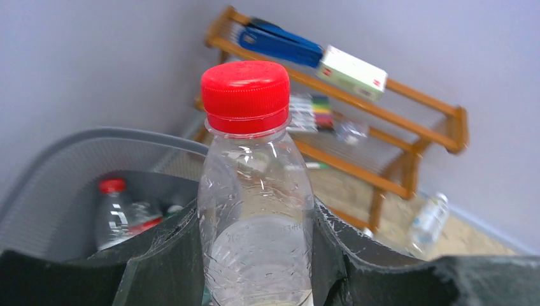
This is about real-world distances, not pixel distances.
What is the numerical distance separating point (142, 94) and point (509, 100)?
670mm

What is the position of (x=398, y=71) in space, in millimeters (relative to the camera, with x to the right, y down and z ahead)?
(246, -166, 540)

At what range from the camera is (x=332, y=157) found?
0.57m

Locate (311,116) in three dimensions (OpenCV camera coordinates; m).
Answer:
(0.082, -0.087, 0.601)

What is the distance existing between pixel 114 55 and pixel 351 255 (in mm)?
443

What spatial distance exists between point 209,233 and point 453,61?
0.54m

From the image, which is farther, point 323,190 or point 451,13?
point 323,190

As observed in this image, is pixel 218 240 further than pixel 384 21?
No

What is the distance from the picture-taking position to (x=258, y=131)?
0.344 feet

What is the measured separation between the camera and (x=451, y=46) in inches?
18.39

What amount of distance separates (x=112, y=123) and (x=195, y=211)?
1.468 ft

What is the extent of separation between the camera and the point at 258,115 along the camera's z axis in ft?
0.33

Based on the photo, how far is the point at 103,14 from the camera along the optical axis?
1.123 feet

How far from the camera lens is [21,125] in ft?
1.06

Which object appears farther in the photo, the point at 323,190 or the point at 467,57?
the point at 323,190

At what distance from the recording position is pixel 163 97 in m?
0.57

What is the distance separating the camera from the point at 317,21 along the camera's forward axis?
1.757 feet
